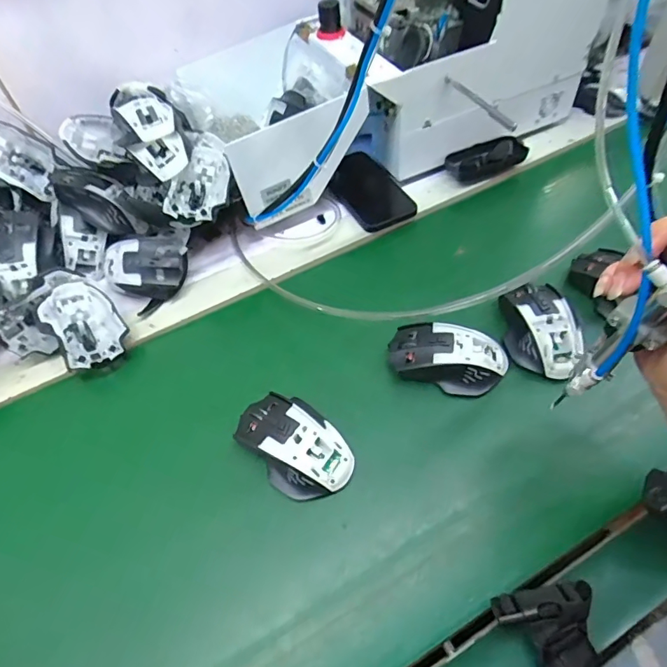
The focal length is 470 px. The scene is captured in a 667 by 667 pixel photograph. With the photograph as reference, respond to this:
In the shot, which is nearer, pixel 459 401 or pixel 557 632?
pixel 557 632

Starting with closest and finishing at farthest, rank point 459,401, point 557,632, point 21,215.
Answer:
point 557,632 → point 459,401 → point 21,215

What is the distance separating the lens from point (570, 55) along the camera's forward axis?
1013 millimetres

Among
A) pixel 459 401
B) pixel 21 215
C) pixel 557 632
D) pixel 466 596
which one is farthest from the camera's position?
pixel 21 215

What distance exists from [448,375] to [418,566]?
17.4cm

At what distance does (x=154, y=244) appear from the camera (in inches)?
21.03

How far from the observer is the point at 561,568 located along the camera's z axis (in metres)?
0.382

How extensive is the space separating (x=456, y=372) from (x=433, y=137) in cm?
34.5

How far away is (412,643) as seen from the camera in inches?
14.07

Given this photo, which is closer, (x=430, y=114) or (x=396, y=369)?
(x=396, y=369)

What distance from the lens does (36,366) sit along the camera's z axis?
1.706ft

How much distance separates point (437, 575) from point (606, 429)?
8.18 inches

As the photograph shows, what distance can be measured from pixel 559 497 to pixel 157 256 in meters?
0.479

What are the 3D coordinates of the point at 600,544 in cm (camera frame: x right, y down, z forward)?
(21.9, 17.3, 38.4)

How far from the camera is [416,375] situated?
47.0cm

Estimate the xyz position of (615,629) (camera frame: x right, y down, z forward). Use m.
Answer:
(0.206, 0.217, 0.342)

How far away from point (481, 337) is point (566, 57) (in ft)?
2.925

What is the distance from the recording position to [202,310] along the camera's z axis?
0.549 m

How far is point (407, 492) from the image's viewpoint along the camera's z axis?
0.419 m

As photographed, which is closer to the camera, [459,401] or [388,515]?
[388,515]

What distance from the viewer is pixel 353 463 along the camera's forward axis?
430 mm

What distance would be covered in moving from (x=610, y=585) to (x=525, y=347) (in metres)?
0.215

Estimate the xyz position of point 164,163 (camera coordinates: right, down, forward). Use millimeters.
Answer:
(-188, -188, 520)
